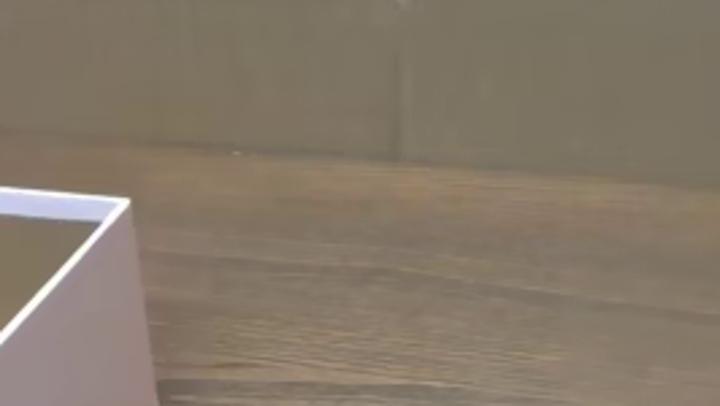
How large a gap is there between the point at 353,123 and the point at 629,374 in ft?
0.96

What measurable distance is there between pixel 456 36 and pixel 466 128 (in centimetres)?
6.8

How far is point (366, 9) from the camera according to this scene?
1.969 ft

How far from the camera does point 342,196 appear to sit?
0.60 meters

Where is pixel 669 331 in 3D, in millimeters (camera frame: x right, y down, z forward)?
(162, 67, 455)

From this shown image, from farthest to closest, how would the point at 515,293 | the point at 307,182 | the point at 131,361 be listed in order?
the point at 307,182
the point at 515,293
the point at 131,361

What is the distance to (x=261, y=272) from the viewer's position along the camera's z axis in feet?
1.68

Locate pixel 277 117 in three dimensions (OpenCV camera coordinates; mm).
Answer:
(-60, -63, 649)

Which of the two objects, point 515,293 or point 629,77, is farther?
point 629,77

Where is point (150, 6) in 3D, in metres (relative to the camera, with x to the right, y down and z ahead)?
(-0.150, -0.141, 0.631)

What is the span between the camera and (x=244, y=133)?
2.167 ft

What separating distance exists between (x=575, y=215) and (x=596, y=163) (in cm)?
6.2

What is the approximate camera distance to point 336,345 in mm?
446

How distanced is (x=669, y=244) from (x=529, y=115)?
0.445 feet

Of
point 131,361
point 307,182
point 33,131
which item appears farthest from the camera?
point 33,131

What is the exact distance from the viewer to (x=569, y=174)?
2.047ft

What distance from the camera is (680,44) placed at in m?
0.57

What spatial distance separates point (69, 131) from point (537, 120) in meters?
0.36

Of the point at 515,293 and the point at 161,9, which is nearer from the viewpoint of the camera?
the point at 515,293

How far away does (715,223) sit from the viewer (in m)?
0.56

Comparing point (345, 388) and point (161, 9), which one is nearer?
point (345, 388)

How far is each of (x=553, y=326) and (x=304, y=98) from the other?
26.7 centimetres

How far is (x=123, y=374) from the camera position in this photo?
1.177ft
